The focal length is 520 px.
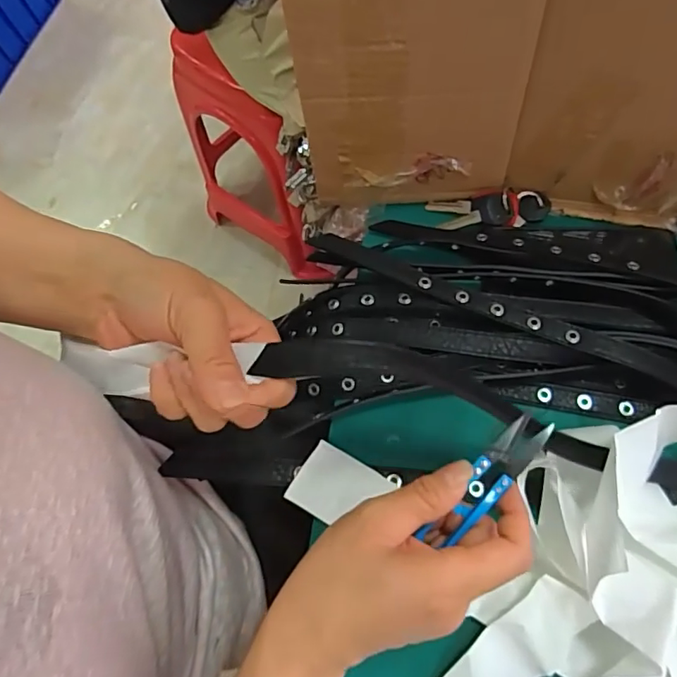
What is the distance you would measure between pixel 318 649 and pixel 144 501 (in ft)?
0.38

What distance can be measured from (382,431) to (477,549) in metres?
0.15

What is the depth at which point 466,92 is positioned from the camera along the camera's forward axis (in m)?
0.36

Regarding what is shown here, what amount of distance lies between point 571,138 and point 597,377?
19.1cm

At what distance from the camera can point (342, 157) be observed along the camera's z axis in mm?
423

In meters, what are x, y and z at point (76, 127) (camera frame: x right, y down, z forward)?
(-0.718, -0.594, 1.542)

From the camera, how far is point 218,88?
91.2 centimetres

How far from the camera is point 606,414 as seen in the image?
0.37m

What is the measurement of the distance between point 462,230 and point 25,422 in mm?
336

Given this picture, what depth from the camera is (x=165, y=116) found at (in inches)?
61.08

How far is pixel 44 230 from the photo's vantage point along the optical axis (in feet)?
1.08

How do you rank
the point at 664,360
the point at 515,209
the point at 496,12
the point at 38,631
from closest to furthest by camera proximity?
the point at 38,631, the point at 496,12, the point at 664,360, the point at 515,209

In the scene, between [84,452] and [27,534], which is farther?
[84,452]

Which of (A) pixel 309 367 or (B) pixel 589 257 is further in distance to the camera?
(B) pixel 589 257

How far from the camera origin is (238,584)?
41.3 cm

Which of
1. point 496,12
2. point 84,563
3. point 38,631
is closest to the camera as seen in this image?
point 38,631

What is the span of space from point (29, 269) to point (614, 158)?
0.41 metres

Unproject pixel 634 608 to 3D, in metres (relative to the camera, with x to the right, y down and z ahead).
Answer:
(0.169, 0.153, 0.286)

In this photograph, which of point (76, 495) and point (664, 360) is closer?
point (76, 495)

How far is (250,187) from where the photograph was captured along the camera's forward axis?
1362 millimetres

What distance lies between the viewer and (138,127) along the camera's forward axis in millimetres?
1503

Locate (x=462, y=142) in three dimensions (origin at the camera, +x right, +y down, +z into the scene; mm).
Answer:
(102, -158, 404)

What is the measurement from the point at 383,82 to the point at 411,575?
12.29 inches
